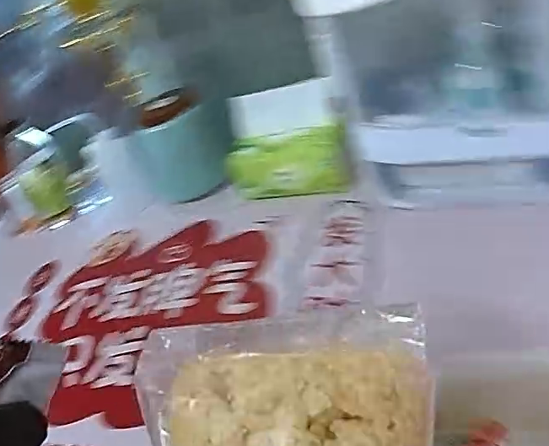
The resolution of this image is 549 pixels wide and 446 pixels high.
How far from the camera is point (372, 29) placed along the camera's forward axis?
433 mm

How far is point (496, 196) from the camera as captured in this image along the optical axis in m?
0.509

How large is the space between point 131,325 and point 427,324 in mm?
317

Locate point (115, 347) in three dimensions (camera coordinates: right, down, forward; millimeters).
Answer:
(-172, 128, 527)

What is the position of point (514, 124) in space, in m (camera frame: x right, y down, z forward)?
(0.212, -0.101, 0.431)

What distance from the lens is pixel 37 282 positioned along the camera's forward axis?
0.698 m

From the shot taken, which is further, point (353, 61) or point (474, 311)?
point (353, 61)

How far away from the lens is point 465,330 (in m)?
0.403

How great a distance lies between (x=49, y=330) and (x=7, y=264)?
262mm

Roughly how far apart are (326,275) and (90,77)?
498 mm

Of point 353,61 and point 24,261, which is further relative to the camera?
point 24,261

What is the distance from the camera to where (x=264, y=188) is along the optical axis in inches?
24.81

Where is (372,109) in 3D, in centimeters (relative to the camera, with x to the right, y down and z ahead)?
(9.0, -11.1, 47.9)

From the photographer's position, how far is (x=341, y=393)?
0.099 metres

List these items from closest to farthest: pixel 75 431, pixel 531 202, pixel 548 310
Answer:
pixel 548 310 → pixel 75 431 → pixel 531 202

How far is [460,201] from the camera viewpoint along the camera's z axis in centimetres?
52.3

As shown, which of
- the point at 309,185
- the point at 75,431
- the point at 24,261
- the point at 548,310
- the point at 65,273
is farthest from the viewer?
the point at 24,261

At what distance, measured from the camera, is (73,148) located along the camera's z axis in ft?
2.581

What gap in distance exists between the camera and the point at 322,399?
0.098 meters

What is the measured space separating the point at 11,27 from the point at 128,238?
15.86 inches

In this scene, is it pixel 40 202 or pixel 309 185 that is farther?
pixel 40 202

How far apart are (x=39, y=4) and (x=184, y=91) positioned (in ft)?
0.908

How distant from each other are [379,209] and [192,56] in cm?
35.0
